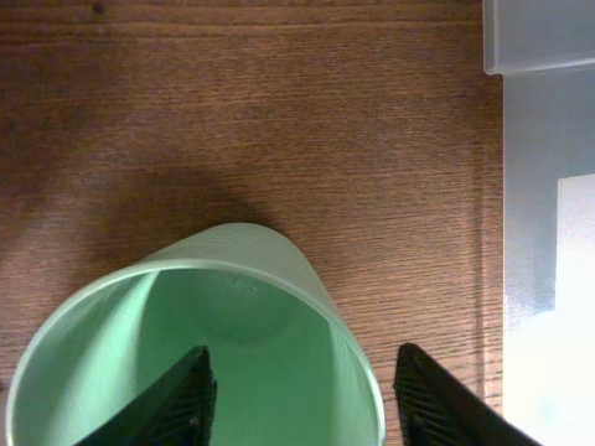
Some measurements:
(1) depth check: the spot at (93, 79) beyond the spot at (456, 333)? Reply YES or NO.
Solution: NO
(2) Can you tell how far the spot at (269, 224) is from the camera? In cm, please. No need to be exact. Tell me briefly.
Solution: Depth: 16 centimetres.
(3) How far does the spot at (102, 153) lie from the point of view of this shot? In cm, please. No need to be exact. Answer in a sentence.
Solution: I'd say 15 centimetres.
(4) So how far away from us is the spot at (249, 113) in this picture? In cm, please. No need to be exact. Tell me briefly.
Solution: Looks like 15 centimetres.
